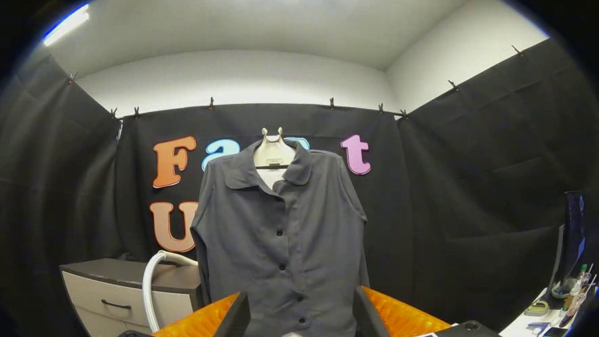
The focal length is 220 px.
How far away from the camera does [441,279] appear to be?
977mm

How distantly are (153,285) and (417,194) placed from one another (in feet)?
5.061

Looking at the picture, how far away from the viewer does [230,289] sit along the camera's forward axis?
1.485ft

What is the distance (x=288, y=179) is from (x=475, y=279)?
1182mm

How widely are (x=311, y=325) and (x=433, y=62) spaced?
2483mm

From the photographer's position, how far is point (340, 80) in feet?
6.971

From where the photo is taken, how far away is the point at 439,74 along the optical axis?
1.605 metres

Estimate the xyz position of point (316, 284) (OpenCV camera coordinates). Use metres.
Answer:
(0.044, 0.332, 0.486)

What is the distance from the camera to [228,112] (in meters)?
1.431

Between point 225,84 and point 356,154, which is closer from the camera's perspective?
point 356,154

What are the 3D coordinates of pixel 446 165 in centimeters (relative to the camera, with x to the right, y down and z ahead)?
(95.5, -6.7, 123.6)

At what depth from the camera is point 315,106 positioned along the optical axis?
60.79 inches

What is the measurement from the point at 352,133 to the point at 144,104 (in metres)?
1.699

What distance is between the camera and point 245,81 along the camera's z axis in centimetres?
184.4

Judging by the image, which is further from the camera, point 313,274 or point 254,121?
point 254,121

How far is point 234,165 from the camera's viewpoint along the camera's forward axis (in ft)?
2.049

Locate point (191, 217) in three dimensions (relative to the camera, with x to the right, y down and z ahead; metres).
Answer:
(-0.617, 0.299, 1.133)

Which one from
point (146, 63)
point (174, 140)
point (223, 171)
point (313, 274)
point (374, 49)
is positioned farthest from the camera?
point (374, 49)

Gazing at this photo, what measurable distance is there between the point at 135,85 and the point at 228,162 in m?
1.955

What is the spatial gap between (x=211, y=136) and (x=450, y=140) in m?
1.560

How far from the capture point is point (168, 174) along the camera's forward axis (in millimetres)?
1188

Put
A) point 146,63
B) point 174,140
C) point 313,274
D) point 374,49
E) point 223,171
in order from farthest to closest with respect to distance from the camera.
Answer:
point 374,49 > point 146,63 > point 174,140 > point 223,171 > point 313,274

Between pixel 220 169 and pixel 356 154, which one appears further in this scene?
pixel 356 154
